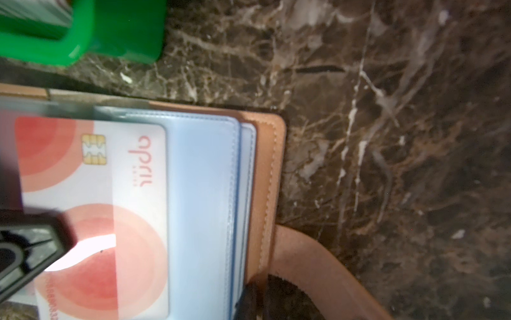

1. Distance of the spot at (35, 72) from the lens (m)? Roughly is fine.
0.11
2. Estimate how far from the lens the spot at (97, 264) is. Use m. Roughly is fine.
0.09
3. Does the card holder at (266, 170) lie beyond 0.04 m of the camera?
yes
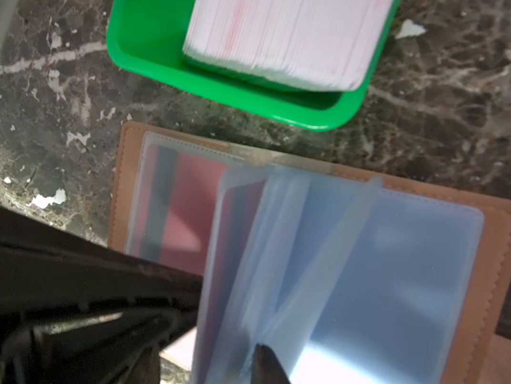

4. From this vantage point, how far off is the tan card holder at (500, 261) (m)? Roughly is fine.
0.12
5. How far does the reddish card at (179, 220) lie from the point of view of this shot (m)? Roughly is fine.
0.16
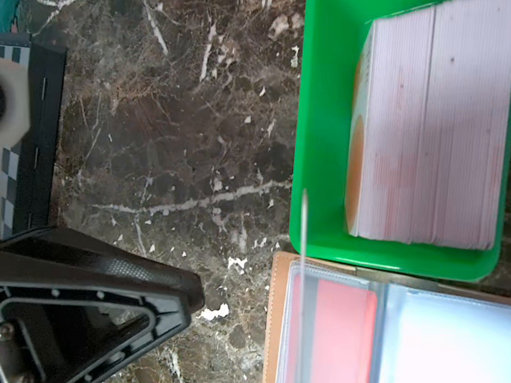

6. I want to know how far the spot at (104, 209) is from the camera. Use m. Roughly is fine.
0.40
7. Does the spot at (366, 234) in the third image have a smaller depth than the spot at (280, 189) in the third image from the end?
no
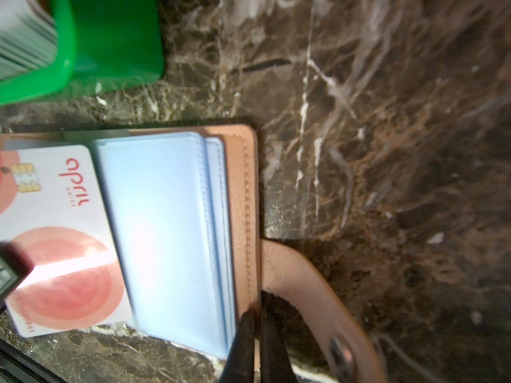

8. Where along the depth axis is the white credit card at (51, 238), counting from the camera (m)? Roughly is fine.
0.09
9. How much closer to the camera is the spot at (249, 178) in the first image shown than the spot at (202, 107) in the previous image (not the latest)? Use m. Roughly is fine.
0.23
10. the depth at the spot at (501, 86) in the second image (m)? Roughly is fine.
0.12
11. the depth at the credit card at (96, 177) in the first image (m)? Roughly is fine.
0.08
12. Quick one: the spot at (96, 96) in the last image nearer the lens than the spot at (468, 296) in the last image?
no
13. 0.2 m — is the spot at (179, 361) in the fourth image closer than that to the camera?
yes
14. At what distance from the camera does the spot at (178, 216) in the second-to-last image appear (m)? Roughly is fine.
0.32
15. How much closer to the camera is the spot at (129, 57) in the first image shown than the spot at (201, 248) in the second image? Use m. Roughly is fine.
0.08
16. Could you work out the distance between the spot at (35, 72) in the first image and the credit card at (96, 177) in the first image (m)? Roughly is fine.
0.07
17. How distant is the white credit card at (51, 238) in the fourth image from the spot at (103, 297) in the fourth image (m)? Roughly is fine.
0.03
